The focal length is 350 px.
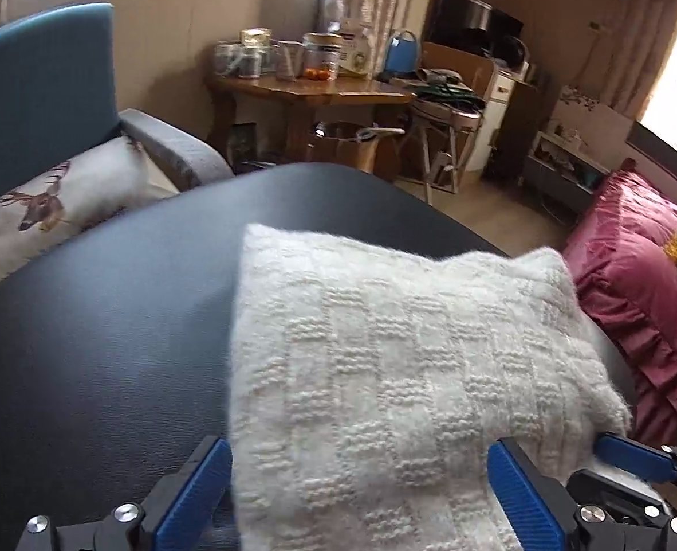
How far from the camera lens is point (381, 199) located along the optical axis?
1.459 ft

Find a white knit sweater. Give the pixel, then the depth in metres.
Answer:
(392, 385), 0.145 metres

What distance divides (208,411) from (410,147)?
155.3 cm

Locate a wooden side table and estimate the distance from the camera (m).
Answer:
[313,91], 0.848 m

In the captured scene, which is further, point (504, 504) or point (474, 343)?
point (474, 343)

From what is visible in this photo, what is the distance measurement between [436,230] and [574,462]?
0.309 m

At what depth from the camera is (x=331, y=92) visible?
2.849ft

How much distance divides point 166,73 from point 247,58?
27.7 centimetres

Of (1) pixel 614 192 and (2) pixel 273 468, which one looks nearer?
(2) pixel 273 468

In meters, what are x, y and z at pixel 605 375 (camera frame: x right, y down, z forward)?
(0.168, 0.056, 0.168)

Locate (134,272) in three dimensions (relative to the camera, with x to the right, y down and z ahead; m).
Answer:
(-0.189, -0.010, 0.288)

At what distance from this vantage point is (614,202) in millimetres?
973

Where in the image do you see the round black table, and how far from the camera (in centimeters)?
(71, 367), 20.3 centimeters

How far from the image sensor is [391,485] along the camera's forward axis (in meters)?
0.116

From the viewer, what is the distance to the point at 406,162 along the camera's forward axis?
165.3 cm

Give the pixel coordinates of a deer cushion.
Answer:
(54,201)

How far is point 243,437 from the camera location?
0.447 feet

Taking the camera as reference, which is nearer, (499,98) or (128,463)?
(128,463)

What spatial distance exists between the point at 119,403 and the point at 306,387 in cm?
14.6

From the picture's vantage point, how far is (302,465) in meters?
0.122

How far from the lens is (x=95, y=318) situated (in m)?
0.242
